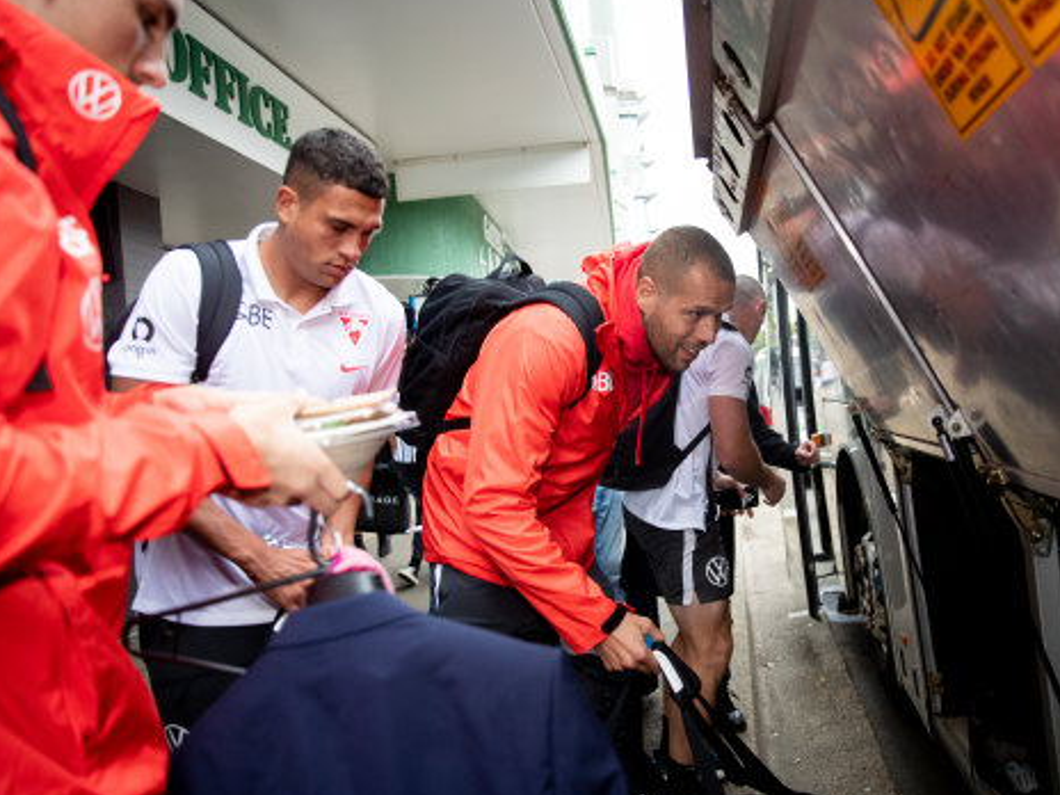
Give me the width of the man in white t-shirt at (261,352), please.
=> 0.47 m.
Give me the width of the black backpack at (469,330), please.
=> 0.34 m.
